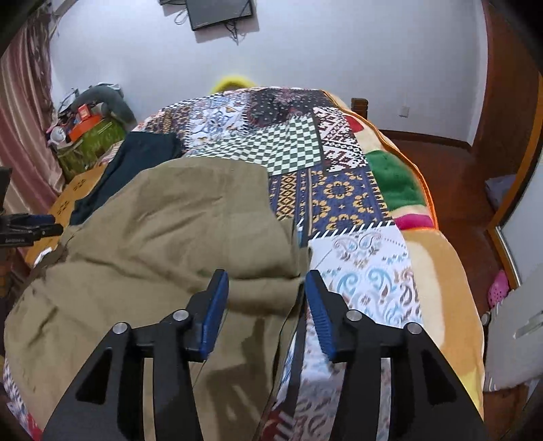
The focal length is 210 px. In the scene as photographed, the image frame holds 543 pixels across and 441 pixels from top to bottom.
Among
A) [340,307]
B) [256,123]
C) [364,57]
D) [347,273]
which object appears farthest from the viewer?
[364,57]

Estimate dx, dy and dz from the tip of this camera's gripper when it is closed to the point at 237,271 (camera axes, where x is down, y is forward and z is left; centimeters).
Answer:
(0.4, 5.0, 2.6)

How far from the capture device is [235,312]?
0.166 m

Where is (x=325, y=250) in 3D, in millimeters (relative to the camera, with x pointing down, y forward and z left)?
(26, 207, -60)

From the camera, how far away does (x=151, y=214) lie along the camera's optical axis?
215 millimetres

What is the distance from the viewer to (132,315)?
0.494 ft

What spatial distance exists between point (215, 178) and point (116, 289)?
0.670ft

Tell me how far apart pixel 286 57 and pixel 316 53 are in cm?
19.6

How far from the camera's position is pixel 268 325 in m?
0.160

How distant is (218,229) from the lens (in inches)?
8.56

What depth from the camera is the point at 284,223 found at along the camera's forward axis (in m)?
0.231

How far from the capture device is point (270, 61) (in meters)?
1.051

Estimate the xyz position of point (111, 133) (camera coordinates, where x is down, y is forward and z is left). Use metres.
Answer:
(-0.716, 1.203, 1.213)

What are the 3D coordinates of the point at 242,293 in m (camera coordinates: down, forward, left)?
(0.057, 0.169, 0.020)

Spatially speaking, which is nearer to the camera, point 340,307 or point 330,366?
point 340,307

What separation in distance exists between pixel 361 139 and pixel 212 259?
1.078ft

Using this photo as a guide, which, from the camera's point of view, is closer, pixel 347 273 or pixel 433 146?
pixel 347 273

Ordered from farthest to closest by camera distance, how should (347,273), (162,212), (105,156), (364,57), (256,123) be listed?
(364,57) → (105,156) → (256,123) → (162,212) → (347,273)

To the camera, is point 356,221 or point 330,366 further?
point 356,221

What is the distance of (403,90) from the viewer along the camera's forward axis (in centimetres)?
105.3

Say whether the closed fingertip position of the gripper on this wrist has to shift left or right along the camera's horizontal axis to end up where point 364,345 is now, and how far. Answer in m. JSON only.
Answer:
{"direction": "right", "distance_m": 0.032}

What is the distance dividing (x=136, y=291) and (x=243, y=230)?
0.411 feet

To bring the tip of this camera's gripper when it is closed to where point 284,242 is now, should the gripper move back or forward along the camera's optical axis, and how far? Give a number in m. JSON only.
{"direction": "forward", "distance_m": 0.062}

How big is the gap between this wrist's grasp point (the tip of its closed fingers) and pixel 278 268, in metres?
0.049

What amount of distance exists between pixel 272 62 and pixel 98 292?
144.2 centimetres

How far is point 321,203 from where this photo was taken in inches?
10.63

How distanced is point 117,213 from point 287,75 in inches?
53.82
